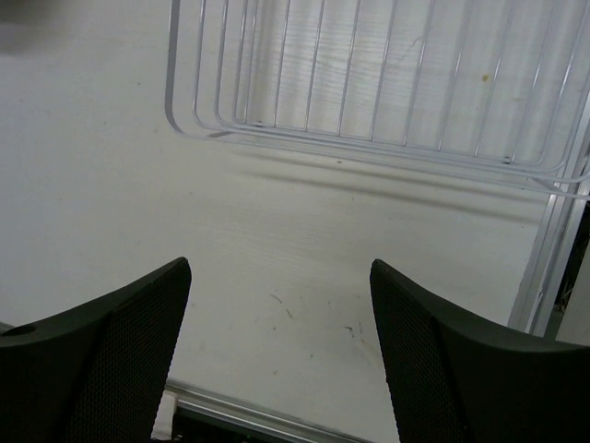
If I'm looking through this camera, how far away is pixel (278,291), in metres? I'd say 0.398m.
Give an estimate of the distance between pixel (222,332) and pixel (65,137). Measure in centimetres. 29.6cm
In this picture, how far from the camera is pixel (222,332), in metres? It's roughly 0.425m from the lens.
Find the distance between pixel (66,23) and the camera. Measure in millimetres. About 394mm.
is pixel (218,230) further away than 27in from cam no
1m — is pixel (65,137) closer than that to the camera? yes
